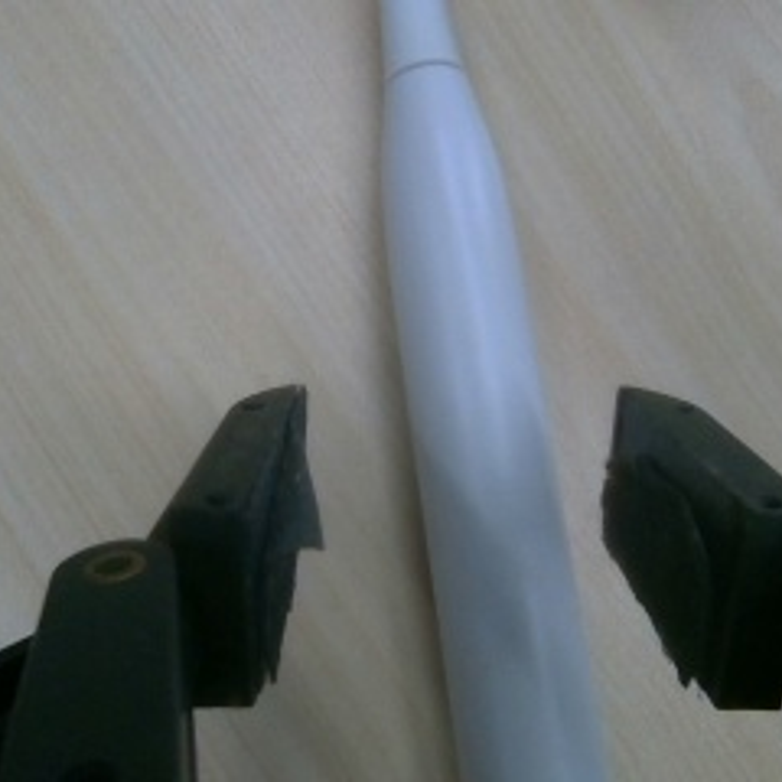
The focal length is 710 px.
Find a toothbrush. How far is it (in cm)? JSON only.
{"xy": [526, 718], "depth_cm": 12.1}
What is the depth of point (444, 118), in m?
0.139
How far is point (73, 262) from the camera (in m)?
0.140
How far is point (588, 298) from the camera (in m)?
0.154
